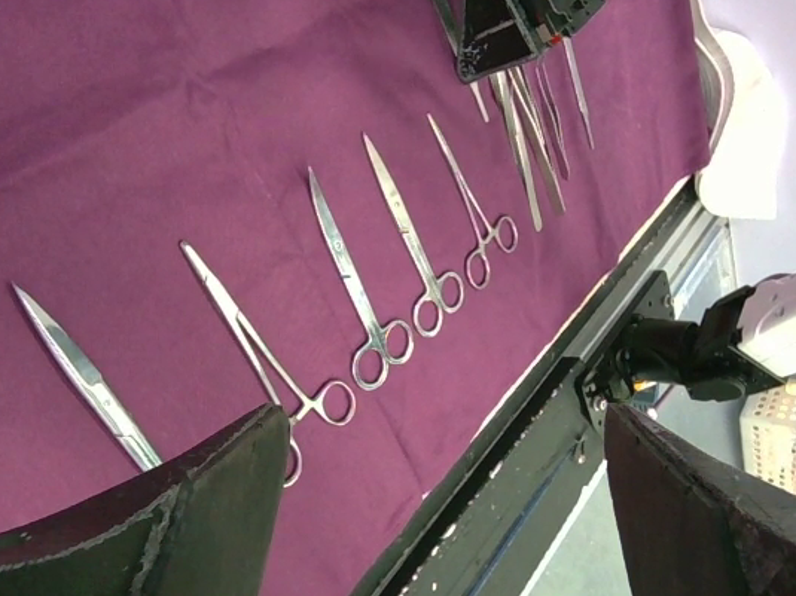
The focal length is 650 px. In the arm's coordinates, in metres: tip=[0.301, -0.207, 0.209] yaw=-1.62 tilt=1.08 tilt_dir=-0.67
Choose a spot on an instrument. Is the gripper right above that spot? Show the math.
Instrument: pixel (76, 364)
Where the gripper would land: (117, 356)
Error right in the image ~ -0.017 m
Error up in the image ~ -0.003 m
Image right, in the arm's axes = (cos(yaw), sin(yaw)) = (cos(-1.62), sin(-1.62)) = (-0.049, -0.999)
Image up, in the arm's axes = (-sin(yaw), cos(yaw)) = (0.999, -0.049)
Move = error right * image right + error up * image up = -0.017 * (-0.049, -0.999) + (-0.003) * (0.999, -0.049) = (-0.002, 0.017) m
Target = tip + move = (0.301, -0.207) + (-0.002, 0.017) = (0.299, -0.190) m
Length of the move = sqrt((-0.002)**2 + 0.017**2) = 0.017 m
Lined up (within 0.02 m)? 0.017 < 0.02, so yes
